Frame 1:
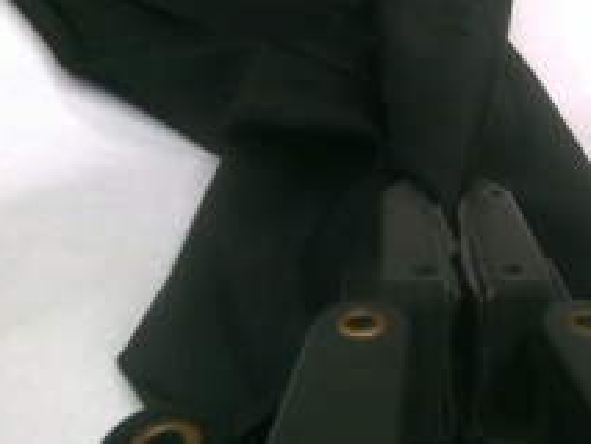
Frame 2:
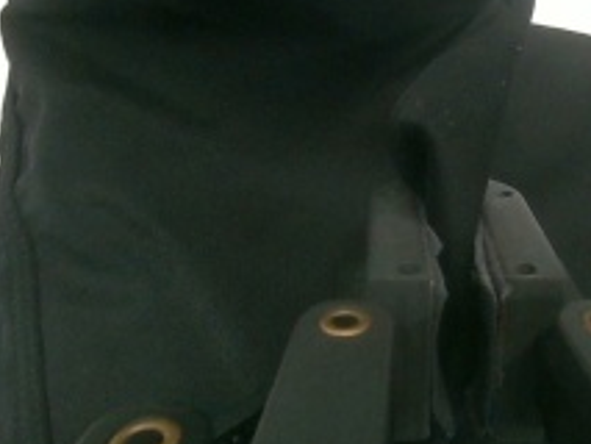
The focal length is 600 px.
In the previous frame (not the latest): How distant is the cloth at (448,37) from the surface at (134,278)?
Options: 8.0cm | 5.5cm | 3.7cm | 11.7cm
11.7cm
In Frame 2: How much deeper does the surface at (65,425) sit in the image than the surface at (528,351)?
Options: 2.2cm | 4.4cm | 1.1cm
4.4cm
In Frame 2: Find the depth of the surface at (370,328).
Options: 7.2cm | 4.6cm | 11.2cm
7.2cm
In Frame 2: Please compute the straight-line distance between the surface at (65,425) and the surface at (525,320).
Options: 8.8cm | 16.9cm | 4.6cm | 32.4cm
8.8cm
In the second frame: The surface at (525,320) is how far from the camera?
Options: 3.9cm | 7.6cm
7.6cm
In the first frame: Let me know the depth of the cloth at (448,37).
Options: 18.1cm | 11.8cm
18.1cm
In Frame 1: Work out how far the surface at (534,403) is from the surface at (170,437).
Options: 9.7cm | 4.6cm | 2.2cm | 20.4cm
4.6cm
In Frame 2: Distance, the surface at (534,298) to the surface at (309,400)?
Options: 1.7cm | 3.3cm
3.3cm
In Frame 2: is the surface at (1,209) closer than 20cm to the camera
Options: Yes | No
Yes
